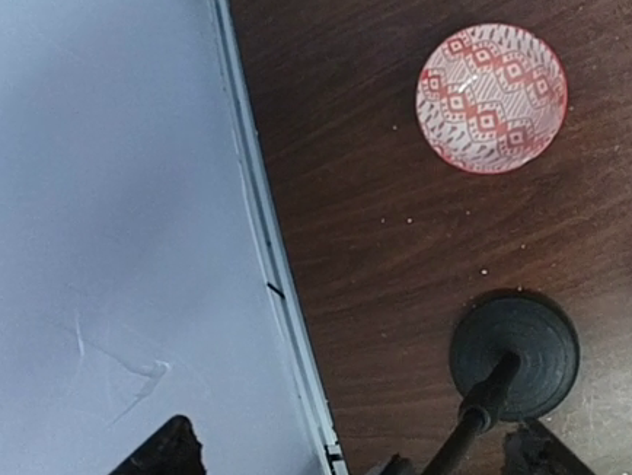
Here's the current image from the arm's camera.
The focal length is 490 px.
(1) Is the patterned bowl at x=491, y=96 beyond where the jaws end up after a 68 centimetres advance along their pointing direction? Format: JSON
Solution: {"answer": false}
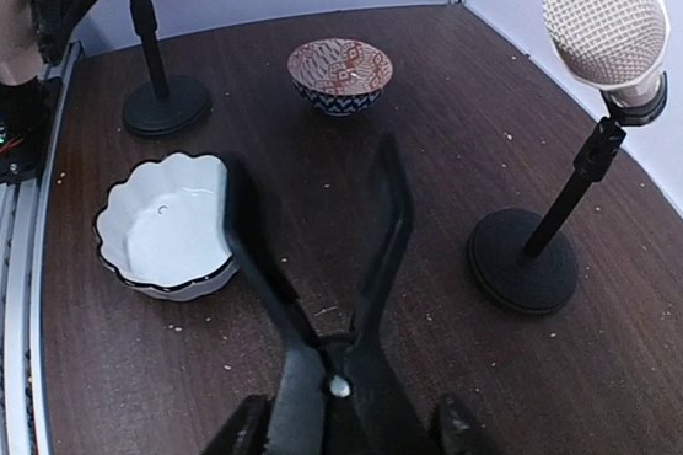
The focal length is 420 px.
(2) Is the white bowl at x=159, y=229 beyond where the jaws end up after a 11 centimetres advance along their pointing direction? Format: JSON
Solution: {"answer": true}
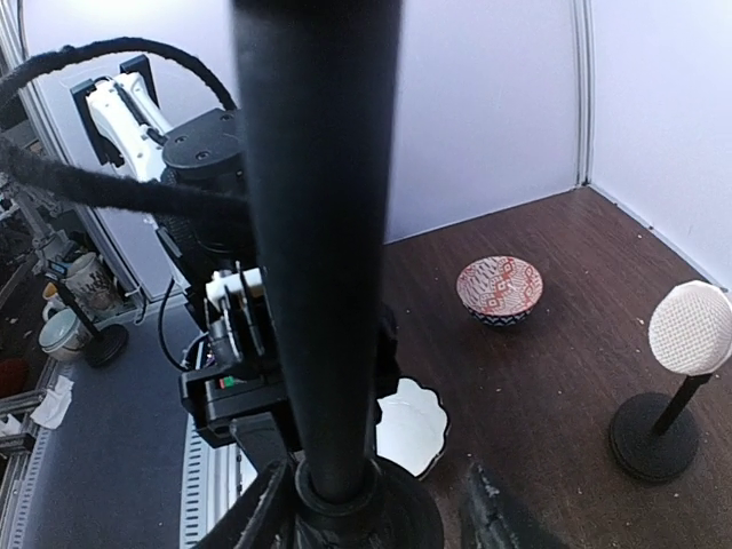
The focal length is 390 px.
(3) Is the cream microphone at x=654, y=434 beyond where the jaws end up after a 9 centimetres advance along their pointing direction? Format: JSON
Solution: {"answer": true}
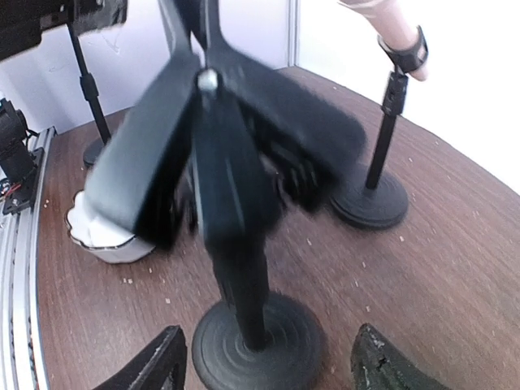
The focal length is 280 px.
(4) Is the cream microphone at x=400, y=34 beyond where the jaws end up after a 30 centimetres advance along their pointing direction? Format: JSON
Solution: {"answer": false}
